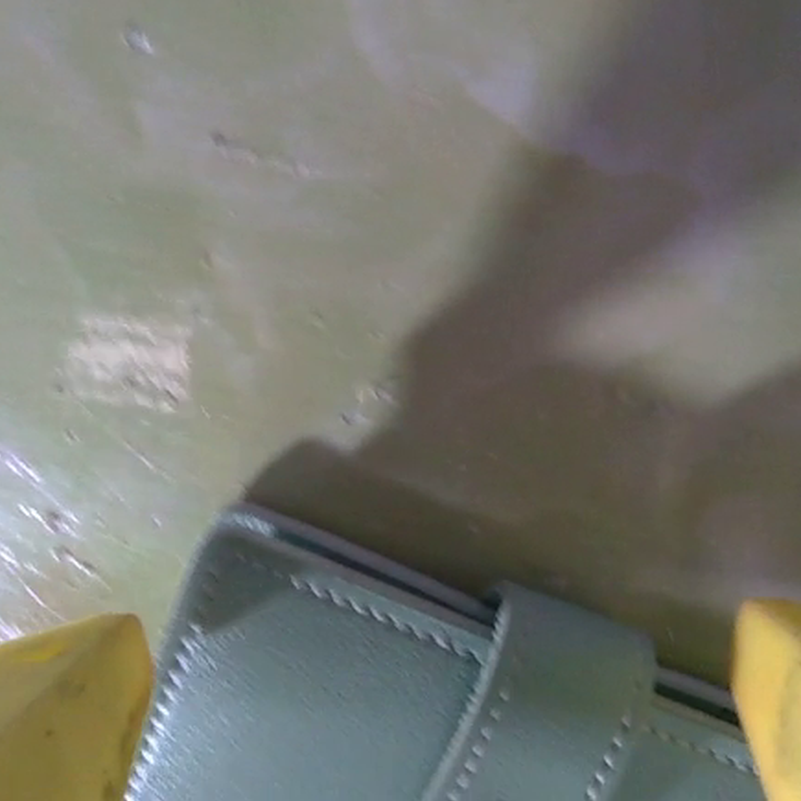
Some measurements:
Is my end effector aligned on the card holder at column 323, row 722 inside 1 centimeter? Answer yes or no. No.
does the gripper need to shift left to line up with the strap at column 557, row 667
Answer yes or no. No.
